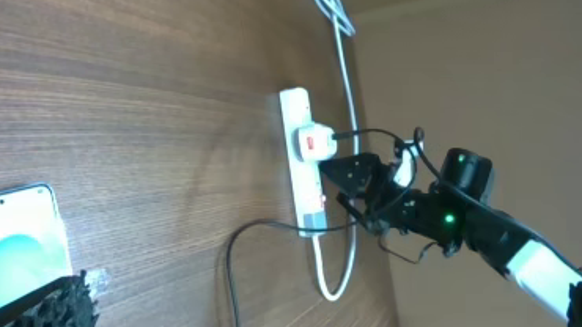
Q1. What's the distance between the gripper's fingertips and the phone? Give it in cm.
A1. 28.0 centimeters

